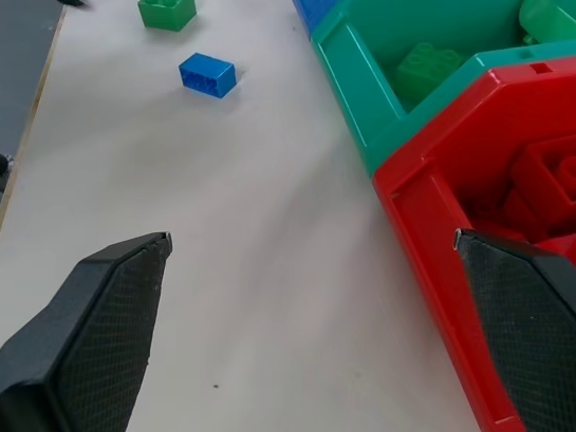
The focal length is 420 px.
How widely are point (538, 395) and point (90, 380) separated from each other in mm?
73

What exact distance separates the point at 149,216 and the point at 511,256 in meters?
0.177

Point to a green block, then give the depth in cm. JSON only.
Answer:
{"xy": [168, 7], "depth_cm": 30.7}

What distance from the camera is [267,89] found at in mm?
278

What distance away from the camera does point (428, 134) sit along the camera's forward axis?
160mm

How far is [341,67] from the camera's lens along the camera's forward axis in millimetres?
222

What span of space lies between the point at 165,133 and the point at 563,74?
203 millimetres

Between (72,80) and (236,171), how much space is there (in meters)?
0.145

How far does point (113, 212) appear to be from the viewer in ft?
0.706

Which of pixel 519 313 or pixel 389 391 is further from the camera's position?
pixel 389 391

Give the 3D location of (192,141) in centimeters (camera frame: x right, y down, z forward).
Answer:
(-5.6, -4.5, 24.7)

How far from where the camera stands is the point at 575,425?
61 millimetres

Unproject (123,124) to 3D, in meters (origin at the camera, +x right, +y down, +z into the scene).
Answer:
(-0.101, -0.057, 0.256)

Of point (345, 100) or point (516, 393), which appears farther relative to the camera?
point (345, 100)

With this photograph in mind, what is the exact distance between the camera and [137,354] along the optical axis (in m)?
0.080

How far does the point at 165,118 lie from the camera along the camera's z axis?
260mm

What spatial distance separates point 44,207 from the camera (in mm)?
217

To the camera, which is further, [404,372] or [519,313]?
[404,372]
